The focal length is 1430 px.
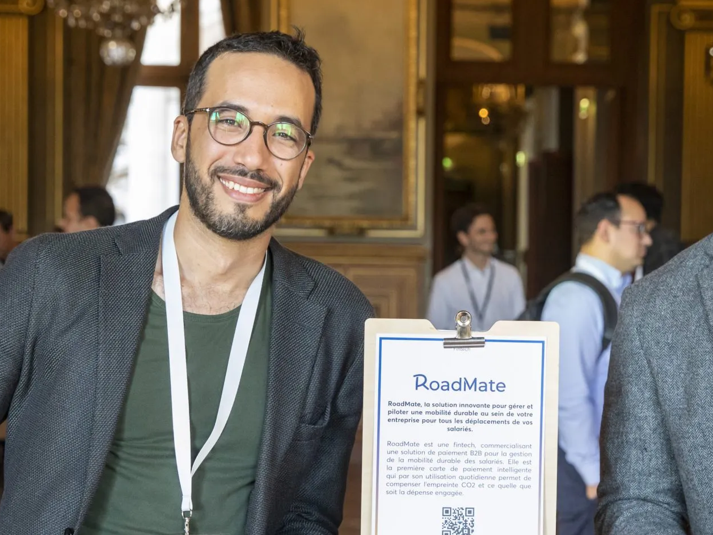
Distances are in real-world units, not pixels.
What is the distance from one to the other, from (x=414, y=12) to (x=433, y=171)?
1.61 meters

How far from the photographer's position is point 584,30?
1456 centimetres

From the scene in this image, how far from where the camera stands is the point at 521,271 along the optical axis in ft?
53.7

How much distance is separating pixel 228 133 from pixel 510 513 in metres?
0.70

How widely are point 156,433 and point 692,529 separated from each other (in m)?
0.78

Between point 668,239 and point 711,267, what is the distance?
3.61 meters

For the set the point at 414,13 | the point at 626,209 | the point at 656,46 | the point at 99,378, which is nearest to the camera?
the point at 99,378

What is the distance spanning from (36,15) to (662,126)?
6210 mm

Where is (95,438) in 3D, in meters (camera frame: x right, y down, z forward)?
(-0.36, 0.24, 2.01)

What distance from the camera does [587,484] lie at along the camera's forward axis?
14.5 ft

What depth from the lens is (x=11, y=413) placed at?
207 cm

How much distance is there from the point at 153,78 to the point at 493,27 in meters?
4.18

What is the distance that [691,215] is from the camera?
13.5m

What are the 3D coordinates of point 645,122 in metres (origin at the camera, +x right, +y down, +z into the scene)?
(2.84, -1.43, 14.01)

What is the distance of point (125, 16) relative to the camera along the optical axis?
31.5 feet

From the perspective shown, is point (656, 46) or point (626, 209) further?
point (656, 46)

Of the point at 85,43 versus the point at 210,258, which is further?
the point at 85,43

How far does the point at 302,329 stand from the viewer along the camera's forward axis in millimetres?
2145

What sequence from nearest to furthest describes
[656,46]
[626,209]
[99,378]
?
[99,378] < [626,209] < [656,46]

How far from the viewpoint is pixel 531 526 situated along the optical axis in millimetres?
2118

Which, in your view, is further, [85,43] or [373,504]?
[85,43]

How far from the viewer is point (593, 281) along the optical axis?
447cm

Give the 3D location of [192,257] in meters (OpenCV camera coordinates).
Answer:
(-0.24, -0.01, 2.15)
